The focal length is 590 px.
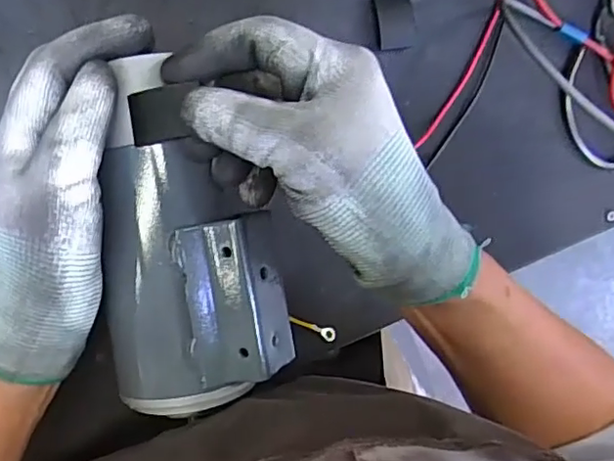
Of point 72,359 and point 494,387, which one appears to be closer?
point 72,359

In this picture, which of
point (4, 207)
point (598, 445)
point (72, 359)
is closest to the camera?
point (4, 207)

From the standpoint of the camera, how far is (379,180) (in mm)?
246

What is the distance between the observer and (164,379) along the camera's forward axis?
295mm

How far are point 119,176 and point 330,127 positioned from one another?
0.360 ft

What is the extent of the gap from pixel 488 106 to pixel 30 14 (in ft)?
1.012

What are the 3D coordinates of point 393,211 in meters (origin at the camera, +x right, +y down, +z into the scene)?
(0.034, -0.008, 0.249)

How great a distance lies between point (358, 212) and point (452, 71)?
220 millimetres

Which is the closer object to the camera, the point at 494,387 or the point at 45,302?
the point at 45,302

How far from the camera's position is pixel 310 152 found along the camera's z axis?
0.239 meters

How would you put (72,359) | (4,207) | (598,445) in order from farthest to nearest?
1. (598,445)
2. (72,359)
3. (4,207)

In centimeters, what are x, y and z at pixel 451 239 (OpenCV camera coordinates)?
(6.1, 0.4, 26.9)

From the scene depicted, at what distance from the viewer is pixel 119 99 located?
0.271 meters

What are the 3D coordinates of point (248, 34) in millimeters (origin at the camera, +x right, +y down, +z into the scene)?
(-26, -86, 257)

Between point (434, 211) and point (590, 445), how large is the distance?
0.151m

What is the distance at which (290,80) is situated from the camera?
0.842 feet

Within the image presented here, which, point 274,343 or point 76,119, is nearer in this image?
point 76,119

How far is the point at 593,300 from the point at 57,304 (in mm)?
1509

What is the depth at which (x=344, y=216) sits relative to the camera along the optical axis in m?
0.249

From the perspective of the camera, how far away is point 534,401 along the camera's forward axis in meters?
0.316

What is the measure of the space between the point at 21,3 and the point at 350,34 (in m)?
0.209

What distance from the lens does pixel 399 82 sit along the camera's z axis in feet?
1.368

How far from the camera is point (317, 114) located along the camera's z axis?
0.243 m
